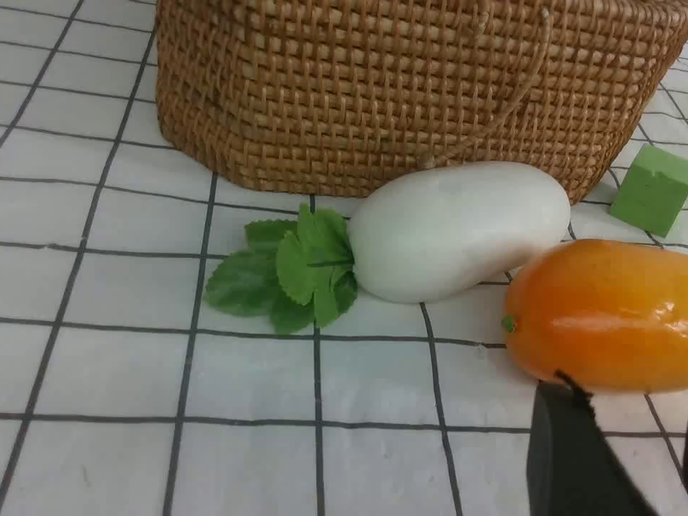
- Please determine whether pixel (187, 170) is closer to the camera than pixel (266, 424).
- no
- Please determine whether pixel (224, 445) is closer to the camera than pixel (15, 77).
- yes
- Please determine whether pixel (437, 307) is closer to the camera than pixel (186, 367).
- no
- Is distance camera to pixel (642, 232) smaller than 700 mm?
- yes
